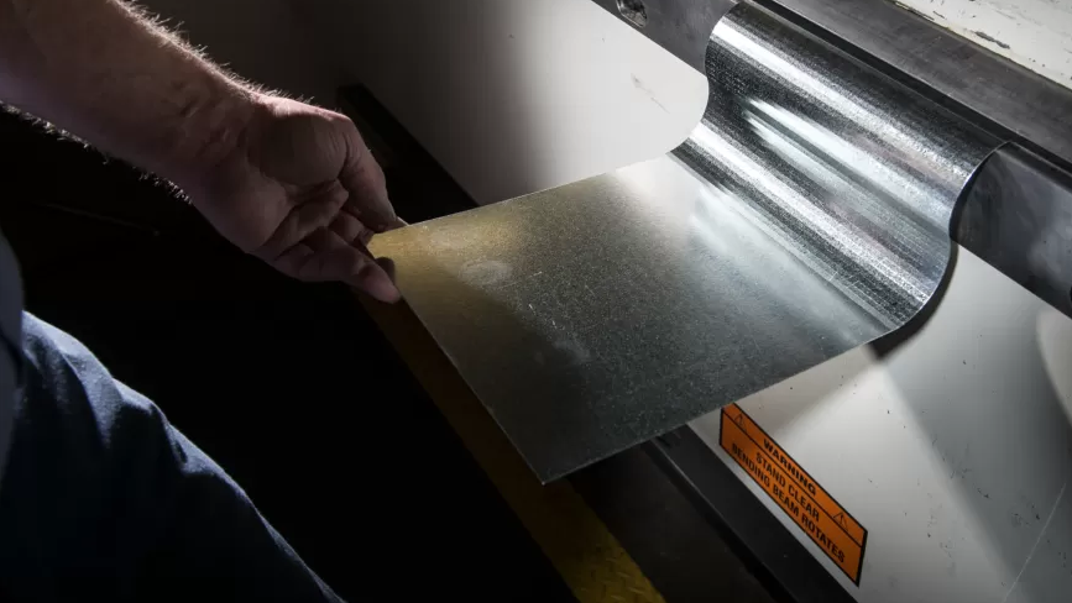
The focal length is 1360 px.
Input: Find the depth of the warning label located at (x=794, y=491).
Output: 933 mm
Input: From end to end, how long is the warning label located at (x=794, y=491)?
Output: 146 mm
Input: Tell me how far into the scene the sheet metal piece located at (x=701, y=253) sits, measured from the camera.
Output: 776 mm
